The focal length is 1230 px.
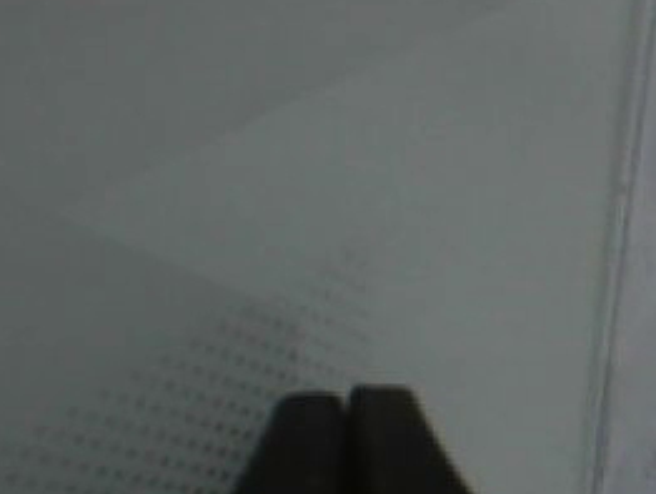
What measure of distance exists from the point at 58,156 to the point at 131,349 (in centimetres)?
2.1

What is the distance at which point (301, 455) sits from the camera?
4.05 inches

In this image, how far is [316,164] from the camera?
11.6cm

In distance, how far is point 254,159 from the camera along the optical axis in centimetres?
10.9

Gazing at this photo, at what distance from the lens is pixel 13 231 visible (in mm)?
94

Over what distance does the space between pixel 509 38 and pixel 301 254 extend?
0.033 meters

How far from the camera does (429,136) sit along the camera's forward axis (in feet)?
0.416

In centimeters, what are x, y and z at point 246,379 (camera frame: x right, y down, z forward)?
(-0.8, 1.3, 12.0)

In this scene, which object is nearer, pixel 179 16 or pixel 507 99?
pixel 179 16

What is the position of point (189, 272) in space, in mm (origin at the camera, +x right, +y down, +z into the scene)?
(-12, 2, 109)

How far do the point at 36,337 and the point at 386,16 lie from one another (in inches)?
1.72

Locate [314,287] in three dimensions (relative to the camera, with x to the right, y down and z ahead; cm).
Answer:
(-0.1, 0.4, 12.2)

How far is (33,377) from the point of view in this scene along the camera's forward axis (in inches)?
3.96

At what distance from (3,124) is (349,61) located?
3.6 cm

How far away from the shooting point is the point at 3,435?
0.101m

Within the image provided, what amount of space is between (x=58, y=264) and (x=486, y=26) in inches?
2.10

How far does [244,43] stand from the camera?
10.3cm

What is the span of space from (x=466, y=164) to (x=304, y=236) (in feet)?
0.080

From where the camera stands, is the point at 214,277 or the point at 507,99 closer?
the point at 214,277

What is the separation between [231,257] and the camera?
0.368 ft
